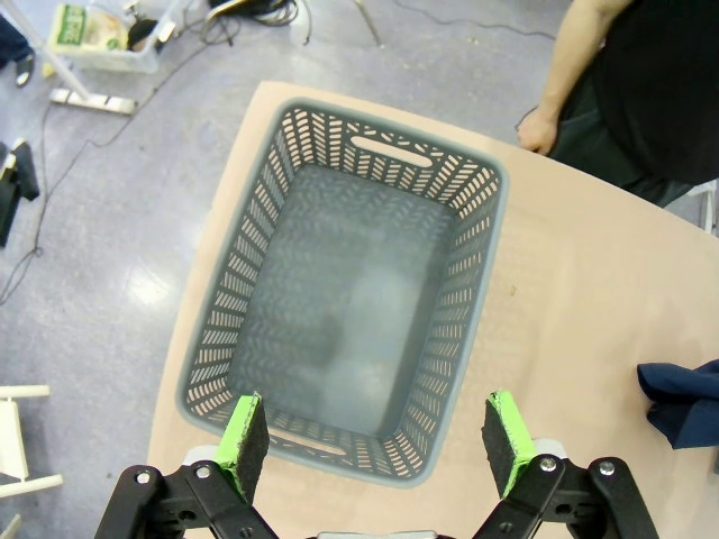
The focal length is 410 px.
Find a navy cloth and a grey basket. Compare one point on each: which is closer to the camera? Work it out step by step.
Navy cloth: at (685, 395), depth: about 37.6 cm
Grey basket: at (355, 261), depth: about 45.7 cm
Compare the depths: 37.6 < 45.7
Closer: navy cloth
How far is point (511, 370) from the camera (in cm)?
45.3
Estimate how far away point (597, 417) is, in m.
0.45
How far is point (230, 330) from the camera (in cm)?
40.1
